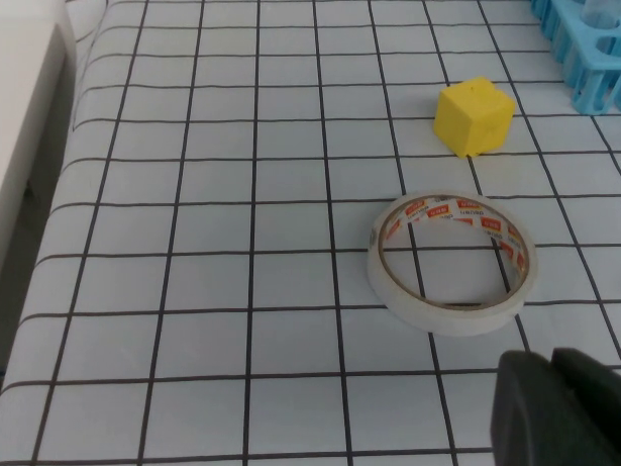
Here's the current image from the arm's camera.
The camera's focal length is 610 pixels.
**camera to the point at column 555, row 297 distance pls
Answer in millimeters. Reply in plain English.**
The distance from the camera to the point at column 555, row 297 is 367 millimeters.

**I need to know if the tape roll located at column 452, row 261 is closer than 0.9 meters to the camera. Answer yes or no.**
Yes

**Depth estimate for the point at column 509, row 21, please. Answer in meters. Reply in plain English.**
From the lens, the point at column 509, row 21 is about 0.576 meters away.

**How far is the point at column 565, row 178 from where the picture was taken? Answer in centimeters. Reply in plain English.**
The point at column 565, row 178 is at a depth of 43.6 centimeters.

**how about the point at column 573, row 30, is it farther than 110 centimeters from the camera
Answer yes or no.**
No

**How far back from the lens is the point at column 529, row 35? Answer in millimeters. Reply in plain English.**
The z-distance from the camera to the point at column 529, row 35 is 561 millimeters.

